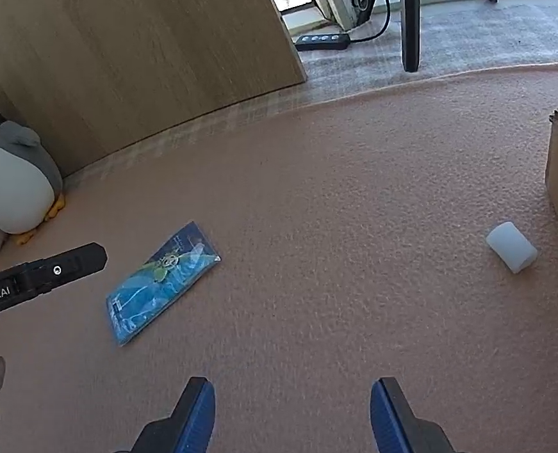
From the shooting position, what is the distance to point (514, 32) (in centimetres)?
34.2

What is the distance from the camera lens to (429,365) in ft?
0.65

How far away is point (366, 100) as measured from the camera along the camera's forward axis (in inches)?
13.82

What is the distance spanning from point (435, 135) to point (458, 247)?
0.11 m

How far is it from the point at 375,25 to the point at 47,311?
0.50 metres

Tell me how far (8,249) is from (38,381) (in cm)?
29.1

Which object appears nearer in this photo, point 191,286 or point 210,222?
point 191,286

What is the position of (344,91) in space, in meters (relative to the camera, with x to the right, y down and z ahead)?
(0.064, -0.137, 0.376)

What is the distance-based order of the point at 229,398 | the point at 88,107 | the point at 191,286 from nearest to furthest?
the point at 229,398 < the point at 191,286 < the point at 88,107

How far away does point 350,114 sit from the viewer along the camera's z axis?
13.64 inches

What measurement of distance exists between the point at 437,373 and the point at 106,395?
0.25 metres

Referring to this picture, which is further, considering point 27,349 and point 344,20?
point 344,20

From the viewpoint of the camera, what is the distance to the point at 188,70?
1.371ft

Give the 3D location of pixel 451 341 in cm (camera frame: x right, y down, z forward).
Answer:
(9.7, 6.3, 20.0)

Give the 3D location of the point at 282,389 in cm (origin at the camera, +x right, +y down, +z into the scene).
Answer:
(0.2, 9.9, 22.5)

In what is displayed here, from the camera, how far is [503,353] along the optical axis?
0.601ft

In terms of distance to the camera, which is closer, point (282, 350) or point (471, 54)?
point (282, 350)

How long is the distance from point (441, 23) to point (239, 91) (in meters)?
0.25

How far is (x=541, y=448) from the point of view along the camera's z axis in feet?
0.47

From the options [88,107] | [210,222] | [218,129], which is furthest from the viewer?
[88,107]

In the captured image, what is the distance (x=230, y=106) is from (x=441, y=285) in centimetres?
32.0

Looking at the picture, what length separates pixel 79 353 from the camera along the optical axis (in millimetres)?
318

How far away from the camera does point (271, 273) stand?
0.28m
